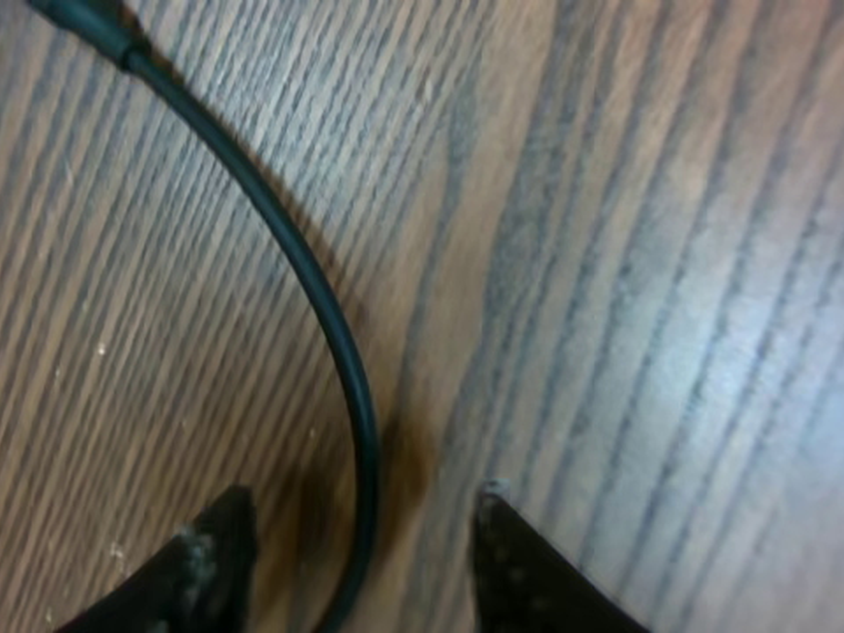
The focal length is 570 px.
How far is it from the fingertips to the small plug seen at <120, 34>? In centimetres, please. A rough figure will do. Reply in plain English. Measured at the fingertips, my distance to the small plug seen at <120, 34> is 10 cm.
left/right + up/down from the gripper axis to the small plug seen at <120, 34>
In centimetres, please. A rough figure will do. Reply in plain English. To center the small plug seen at <120, 34> on the tool axis, the gripper moves 4 cm to the left and 7 cm up.
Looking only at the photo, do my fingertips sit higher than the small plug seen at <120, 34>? No.
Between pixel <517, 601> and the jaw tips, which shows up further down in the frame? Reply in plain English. Pixel <517, 601> is further down in the frame.
